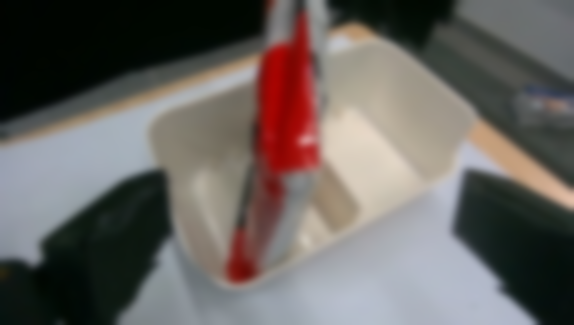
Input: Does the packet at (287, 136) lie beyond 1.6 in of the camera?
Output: Yes.
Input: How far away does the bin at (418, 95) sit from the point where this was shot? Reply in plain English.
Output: I'd say 10.6 in.
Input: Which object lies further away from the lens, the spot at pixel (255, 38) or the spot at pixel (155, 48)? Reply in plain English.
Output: The spot at pixel (255, 38) is the farther one.
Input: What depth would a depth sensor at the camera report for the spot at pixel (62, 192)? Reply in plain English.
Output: Maybe 11.5 in.
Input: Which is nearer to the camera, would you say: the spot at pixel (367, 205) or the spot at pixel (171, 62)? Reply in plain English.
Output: The spot at pixel (367, 205) is nearer the lens.
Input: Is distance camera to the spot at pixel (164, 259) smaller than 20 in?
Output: Yes.
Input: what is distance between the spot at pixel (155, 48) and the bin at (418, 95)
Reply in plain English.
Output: roughly 47.0 in
